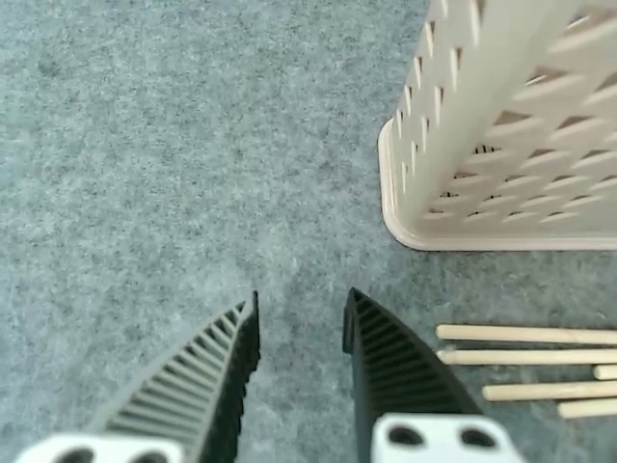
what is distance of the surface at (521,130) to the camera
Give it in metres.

Estimated at 0.105 metres.

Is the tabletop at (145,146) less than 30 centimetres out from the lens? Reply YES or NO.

YES.

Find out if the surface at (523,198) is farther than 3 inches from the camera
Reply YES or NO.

YES.

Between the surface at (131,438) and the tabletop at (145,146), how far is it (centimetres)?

I'd say 14.9 centimetres.

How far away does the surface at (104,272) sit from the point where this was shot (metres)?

It's 0.180 metres away.

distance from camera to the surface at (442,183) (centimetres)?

Close to 13.4 centimetres.

